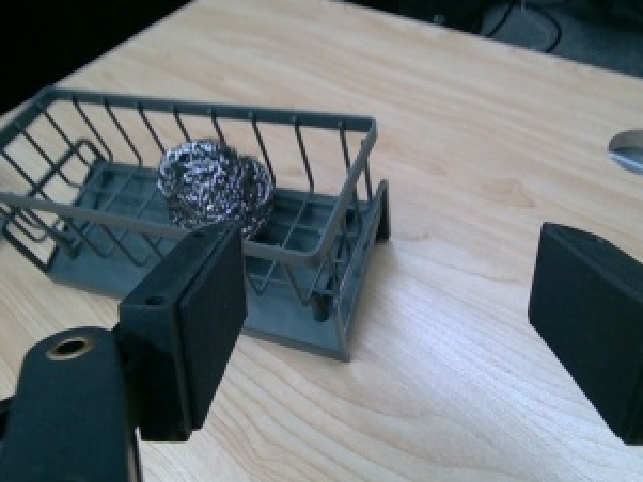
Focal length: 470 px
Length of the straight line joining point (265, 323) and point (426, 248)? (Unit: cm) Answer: about 11.4cm
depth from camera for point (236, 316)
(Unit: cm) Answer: about 9.5cm
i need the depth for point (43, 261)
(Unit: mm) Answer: about 369mm
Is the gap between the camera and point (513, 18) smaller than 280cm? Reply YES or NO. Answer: YES
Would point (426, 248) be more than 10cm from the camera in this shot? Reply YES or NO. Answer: YES
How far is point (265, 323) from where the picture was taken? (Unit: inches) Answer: about 11.0in
